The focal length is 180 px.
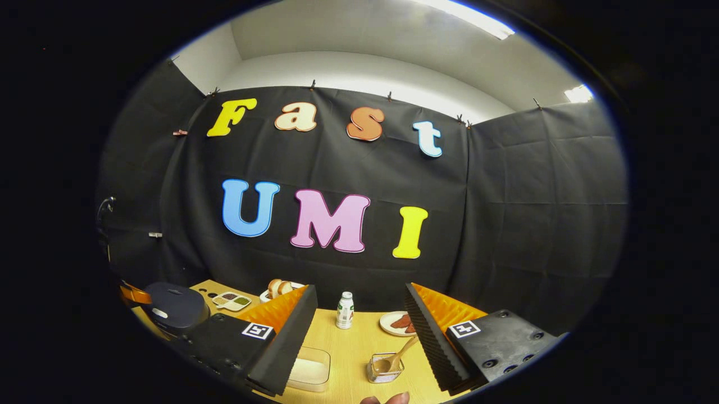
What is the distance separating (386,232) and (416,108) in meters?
0.99

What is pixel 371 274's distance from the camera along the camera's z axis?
0.85 metres

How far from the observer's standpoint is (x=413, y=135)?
1.01 metres

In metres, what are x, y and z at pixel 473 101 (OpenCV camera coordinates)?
(1.196, -1.241, 1.305)

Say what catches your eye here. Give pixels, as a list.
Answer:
- chopstick holder (384, 368)

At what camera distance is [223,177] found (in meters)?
0.73

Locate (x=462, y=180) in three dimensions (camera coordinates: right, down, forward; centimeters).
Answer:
(67.0, -19.1, 104.4)

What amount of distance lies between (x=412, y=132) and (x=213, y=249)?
138.9 centimetres

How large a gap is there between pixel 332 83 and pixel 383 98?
380 millimetres

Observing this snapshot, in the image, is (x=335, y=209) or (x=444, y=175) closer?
(x=335, y=209)

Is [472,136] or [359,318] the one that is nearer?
[359,318]

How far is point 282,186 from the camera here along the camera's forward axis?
2.725 ft

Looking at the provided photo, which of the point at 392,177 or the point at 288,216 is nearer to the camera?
the point at 288,216

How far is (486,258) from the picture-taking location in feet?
2.59

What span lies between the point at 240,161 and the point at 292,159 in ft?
0.94

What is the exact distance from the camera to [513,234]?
69.1 centimetres

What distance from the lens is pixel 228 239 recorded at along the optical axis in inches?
29.14

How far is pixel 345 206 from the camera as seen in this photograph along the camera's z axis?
0.87 m
